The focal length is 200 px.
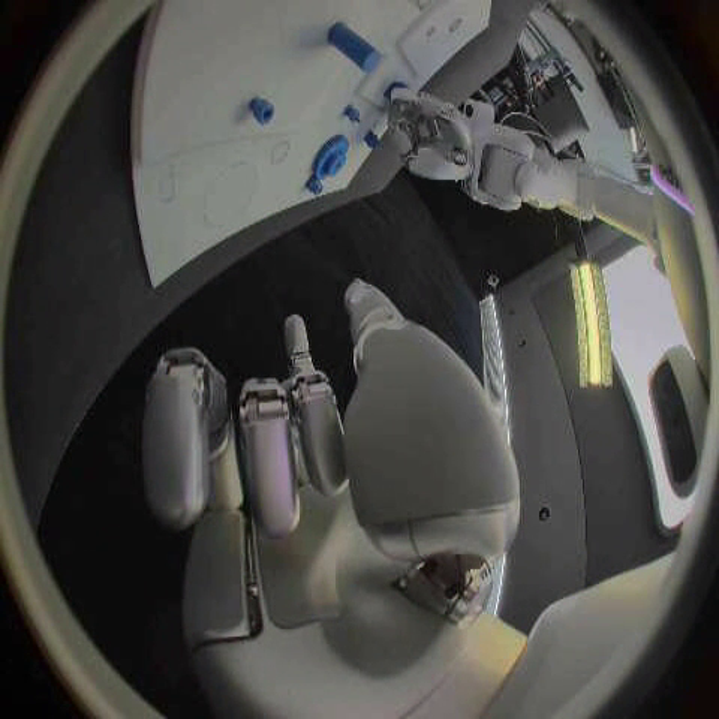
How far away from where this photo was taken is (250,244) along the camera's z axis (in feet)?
0.919

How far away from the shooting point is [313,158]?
0.709ft

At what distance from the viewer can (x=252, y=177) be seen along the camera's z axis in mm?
159

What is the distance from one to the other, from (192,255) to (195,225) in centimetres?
3.7

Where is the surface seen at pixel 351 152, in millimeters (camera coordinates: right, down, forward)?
(-6, -284, 275)

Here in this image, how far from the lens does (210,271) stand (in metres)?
0.230

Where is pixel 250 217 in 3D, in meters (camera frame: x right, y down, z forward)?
(-0.132, -0.144, 0.213)

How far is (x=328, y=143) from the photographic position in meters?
0.206

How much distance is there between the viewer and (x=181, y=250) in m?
0.144

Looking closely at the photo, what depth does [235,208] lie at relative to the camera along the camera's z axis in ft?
0.576

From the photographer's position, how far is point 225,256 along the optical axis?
0.241 metres

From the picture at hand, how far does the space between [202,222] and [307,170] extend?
0.517 feet

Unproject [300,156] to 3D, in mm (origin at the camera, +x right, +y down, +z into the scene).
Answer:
(-66, -198, 192)

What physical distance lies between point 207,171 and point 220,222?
69mm

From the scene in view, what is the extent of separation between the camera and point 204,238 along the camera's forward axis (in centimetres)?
16.5
